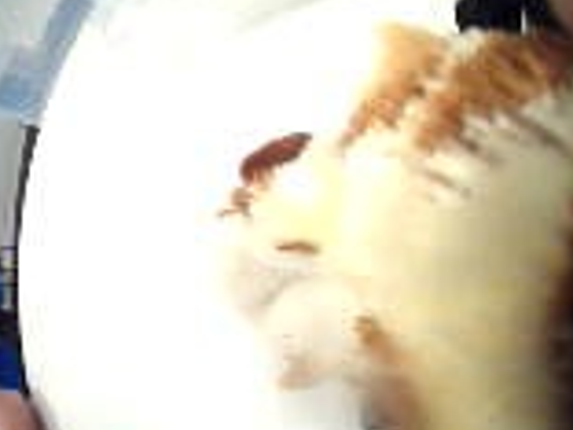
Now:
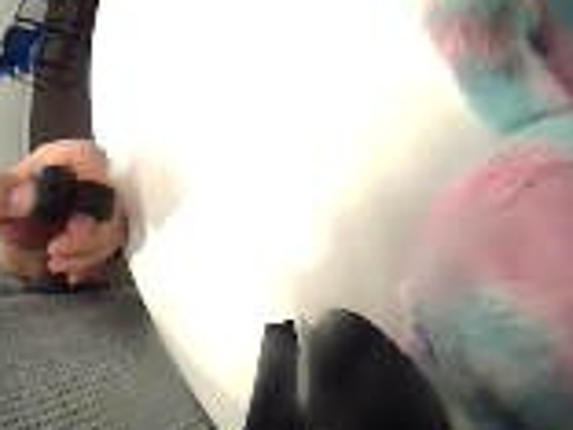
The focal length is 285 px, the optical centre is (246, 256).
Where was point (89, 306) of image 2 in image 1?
out of view
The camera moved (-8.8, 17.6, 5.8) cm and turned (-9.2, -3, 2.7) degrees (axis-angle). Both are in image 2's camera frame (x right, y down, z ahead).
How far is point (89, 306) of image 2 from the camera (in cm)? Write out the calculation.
Match in image 1: out of view, so can't triangulate
Estimated depth ≈ 19.5 cm
